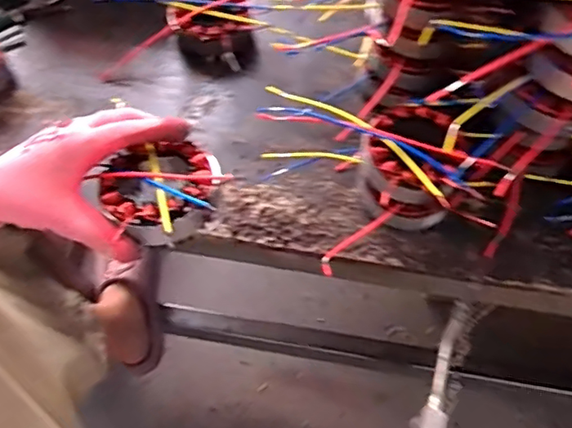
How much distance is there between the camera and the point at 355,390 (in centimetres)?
96.6

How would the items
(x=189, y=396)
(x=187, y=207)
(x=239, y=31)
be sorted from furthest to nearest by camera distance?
(x=189, y=396) → (x=239, y=31) → (x=187, y=207)

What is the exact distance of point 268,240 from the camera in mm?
516

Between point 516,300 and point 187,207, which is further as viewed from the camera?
point 516,300

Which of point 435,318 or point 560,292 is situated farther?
point 435,318

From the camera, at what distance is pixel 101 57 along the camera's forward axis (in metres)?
0.615

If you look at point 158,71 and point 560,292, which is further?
point 158,71

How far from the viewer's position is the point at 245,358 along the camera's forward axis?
1.016 meters

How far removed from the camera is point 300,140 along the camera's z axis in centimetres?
56.0

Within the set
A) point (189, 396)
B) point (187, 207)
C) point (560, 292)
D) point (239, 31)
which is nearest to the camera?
point (187, 207)

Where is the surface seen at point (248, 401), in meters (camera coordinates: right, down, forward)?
(-0.067, 0.329, 0.981)

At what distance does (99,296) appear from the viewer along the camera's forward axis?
83.8 centimetres

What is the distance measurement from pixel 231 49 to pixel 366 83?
0.149 metres

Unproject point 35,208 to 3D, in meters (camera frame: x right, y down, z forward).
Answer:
(-0.178, -0.004, 0.397)

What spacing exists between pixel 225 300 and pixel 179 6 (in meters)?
0.622

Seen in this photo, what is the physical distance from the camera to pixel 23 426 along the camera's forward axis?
491 mm

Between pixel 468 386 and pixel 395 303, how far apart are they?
19.3cm

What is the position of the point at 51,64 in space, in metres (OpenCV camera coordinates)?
(-0.259, -0.164, 0.616)

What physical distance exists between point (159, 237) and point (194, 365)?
66.7 centimetres

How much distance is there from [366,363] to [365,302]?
21.3 cm

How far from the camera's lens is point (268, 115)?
1.668 ft

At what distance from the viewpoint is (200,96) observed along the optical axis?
588 millimetres

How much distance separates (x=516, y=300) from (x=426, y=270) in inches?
3.50
